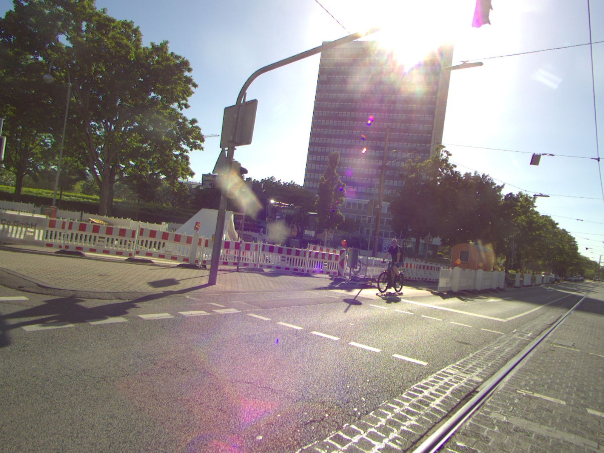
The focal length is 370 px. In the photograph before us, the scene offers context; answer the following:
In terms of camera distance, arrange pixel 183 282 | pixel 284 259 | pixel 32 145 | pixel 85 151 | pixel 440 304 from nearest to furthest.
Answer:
1. pixel 183 282
2. pixel 440 304
3. pixel 284 259
4. pixel 85 151
5. pixel 32 145

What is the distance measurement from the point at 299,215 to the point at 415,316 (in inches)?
697

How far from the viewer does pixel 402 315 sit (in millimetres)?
8688

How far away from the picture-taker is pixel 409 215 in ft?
100

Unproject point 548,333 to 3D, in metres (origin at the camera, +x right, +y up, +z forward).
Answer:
(6.08, -2.54, 8.81)

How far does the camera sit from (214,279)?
31.4ft

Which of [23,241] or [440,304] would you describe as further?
[23,241]

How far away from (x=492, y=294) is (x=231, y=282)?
14.7 metres

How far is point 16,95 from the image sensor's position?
21.5 meters

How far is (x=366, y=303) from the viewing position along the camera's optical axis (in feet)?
31.9

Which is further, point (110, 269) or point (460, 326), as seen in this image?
point (110, 269)

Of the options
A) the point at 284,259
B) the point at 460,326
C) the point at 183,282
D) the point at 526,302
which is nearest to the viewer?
the point at 460,326

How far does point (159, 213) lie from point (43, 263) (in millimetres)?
35853

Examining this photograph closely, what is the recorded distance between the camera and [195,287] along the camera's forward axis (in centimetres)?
885

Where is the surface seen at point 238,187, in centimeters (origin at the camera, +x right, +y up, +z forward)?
(-159, 94, 948)

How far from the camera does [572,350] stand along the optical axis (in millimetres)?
7097

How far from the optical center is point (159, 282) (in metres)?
8.78

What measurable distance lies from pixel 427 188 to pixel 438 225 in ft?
35.3

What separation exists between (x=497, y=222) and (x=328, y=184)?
33.0 meters

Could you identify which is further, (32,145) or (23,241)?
(32,145)

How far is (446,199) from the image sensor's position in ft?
97.3

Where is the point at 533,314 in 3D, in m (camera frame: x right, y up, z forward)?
(7.84, -2.87, 12.16)

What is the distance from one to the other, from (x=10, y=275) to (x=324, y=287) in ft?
25.5
